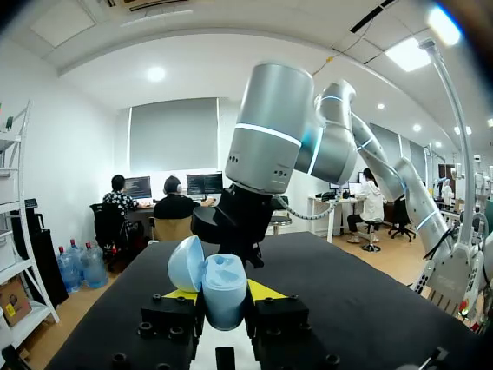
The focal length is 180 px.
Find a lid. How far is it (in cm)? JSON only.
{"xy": [187, 263], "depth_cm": 9.7}
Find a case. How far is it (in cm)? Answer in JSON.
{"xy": [224, 294], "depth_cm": 9.1}
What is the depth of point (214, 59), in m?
1.638
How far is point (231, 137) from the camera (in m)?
2.747
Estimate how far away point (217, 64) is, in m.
1.748
